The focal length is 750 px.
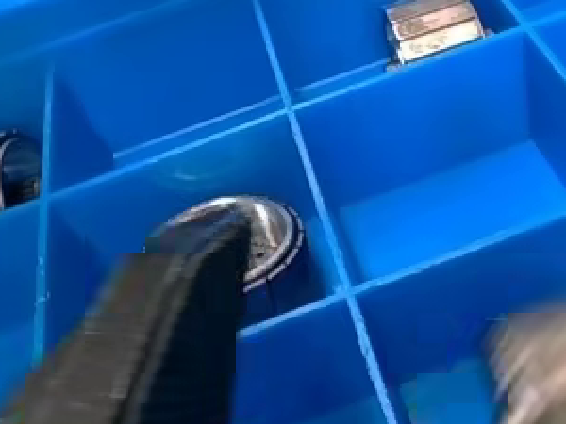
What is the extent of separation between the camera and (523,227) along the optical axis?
0.407 ft

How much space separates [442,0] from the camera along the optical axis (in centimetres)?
16.9

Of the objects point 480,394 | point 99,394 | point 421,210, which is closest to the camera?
point 99,394

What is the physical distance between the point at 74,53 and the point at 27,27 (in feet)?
0.04

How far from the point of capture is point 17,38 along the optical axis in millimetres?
177

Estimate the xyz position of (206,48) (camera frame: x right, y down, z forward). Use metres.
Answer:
(-0.019, -0.040, 0.184)

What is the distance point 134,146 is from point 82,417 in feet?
0.45

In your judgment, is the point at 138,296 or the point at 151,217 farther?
the point at 151,217

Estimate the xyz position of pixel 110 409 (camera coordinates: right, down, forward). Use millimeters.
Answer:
(-14, 16, 65)

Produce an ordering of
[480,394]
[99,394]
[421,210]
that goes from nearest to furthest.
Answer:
1. [99,394]
2. [480,394]
3. [421,210]

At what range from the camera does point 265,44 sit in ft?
0.61

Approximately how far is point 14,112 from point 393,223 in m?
0.10

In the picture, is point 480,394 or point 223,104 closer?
point 480,394

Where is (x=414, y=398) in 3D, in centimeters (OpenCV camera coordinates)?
(2.5, 3.6, 14.3)

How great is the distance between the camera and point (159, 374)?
70mm

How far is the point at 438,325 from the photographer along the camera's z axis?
135 millimetres

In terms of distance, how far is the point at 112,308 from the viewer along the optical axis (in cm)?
7.6

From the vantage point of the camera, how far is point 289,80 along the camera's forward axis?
194mm

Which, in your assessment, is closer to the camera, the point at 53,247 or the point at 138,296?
the point at 138,296

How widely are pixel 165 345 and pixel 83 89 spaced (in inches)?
5.04

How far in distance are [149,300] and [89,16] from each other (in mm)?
117

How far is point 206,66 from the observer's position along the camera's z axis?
187 mm
